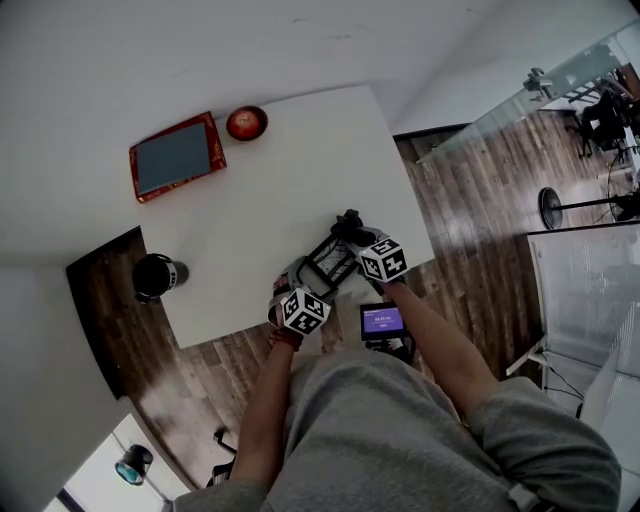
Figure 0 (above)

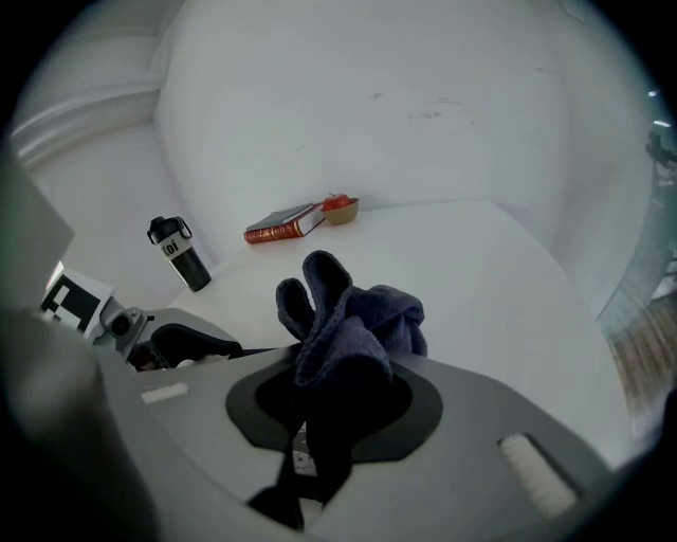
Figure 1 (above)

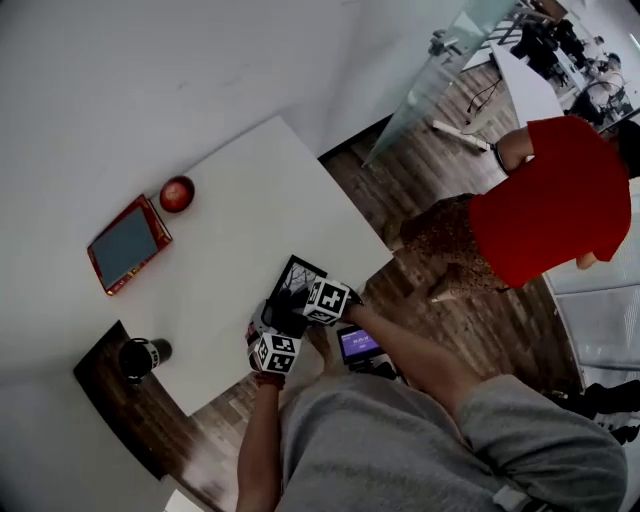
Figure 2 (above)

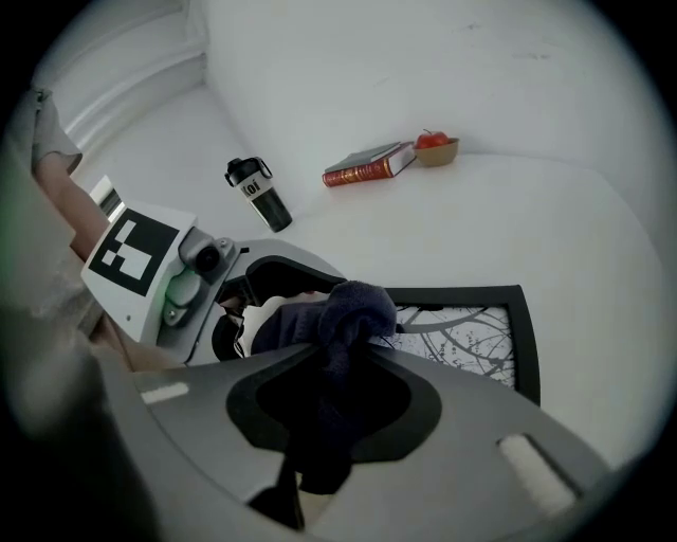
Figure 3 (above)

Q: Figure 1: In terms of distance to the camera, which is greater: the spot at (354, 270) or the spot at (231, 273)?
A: The spot at (231, 273)
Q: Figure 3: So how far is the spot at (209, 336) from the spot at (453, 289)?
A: 18.9 centimetres
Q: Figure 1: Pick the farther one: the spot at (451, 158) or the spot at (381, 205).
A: The spot at (381, 205)
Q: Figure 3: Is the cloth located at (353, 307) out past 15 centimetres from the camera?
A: No
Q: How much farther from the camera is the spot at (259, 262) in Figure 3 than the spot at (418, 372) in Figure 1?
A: 6.9 centimetres
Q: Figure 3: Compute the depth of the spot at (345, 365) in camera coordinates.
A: 9.6 centimetres
